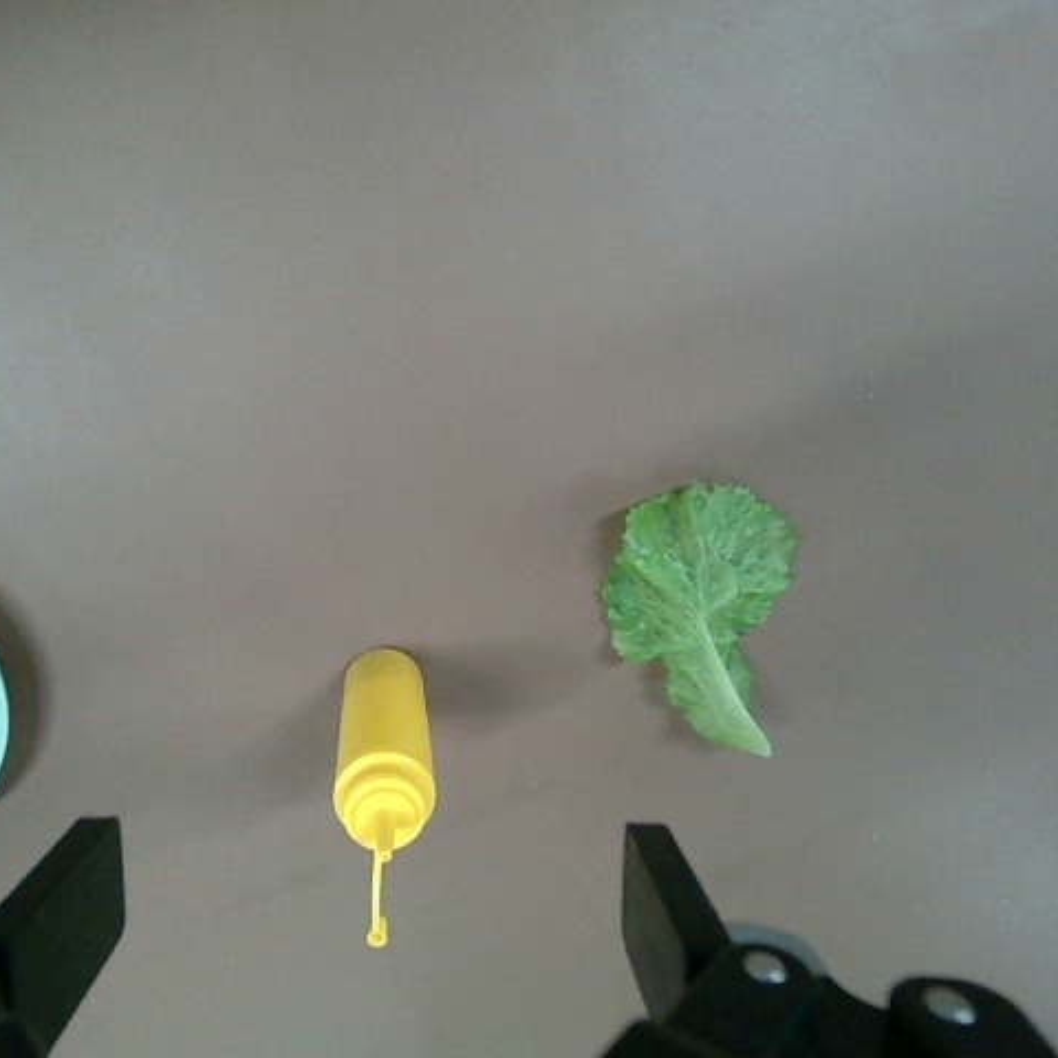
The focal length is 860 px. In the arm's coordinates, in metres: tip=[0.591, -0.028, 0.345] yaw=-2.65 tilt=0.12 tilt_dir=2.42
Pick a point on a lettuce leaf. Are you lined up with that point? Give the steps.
Lettuce leaf: at (695, 598)
Going straight down, the gripper lands at: (387, 502)
Offset right in the picture: about 0.179 m
Offset up in the picture: about -0.056 m
Picture right, in the arm's axes = (cos(yaw), sin(yaw)) = (cos(-2.65), sin(-2.65)) = (-0.882, -0.472)
Picture up, in the arm's axes = (-sin(yaw), cos(yaw)) = (0.472, -0.882)
Move = offset right * picture right + offset up * picture up = 0.179 * (-0.882, -0.472) + (-0.056) * (0.472, -0.882) = (-0.184, -0.035) m
Target = tip + move = (0.591, -0.028) + (-0.184, -0.035) = (0.407, -0.063) m
Distance to move = sqrt((-0.184)^2 + (-0.035)^2) = 0.187 m
Lined up (within 0.02 m)? 0.187 >= 0.02, so no
